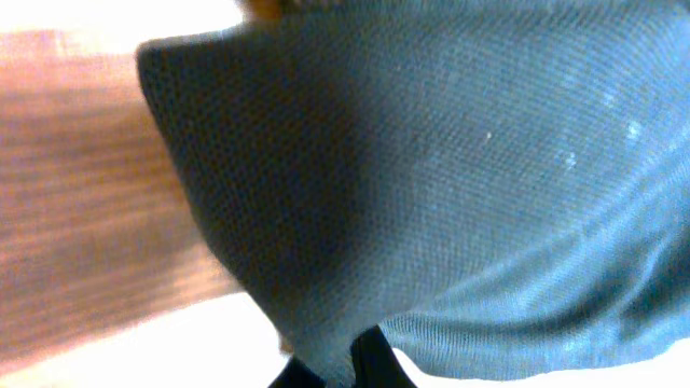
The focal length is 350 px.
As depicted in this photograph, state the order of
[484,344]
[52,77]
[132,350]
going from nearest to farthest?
[52,77] → [132,350] → [484,344]

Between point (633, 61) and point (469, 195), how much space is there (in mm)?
75

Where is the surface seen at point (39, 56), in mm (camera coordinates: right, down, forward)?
(-60, -27, 68)

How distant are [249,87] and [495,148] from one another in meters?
0.066

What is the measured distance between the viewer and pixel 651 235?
16.0 centimetres

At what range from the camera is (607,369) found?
190 mm

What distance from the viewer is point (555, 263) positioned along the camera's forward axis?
5.20 inches

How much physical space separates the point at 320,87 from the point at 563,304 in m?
0.141

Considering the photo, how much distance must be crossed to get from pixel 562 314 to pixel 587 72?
103 millimetres

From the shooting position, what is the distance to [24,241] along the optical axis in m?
0.076

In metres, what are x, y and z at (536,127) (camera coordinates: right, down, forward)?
(0.055, -0.020, 0.101)

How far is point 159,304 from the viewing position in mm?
90

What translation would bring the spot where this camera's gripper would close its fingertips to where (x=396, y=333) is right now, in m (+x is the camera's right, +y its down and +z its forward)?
(0.017, 0.012, 0.020)

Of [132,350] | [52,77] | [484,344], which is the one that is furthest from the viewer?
[484,344]

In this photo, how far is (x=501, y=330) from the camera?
140mm

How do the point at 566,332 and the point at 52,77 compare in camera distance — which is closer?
the point at 52,77

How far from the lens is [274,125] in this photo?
74mm

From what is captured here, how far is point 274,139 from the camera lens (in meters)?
0.074

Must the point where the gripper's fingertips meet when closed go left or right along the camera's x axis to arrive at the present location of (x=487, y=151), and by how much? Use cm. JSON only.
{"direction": "right", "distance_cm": 3.9}

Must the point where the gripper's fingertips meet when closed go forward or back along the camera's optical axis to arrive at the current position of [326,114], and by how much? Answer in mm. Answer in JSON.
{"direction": "back", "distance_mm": 18}

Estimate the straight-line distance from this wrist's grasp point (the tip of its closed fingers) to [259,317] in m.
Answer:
0.025

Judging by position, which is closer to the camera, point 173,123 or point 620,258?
point 173,123

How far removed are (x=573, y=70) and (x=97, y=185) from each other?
13.0 centimetres

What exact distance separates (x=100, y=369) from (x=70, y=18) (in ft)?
0.271

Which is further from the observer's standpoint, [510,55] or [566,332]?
[566,332]

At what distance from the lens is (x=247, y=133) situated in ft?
0.239

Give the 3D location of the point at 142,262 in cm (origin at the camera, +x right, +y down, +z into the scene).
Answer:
(-5.0, 1.7, 8.6)
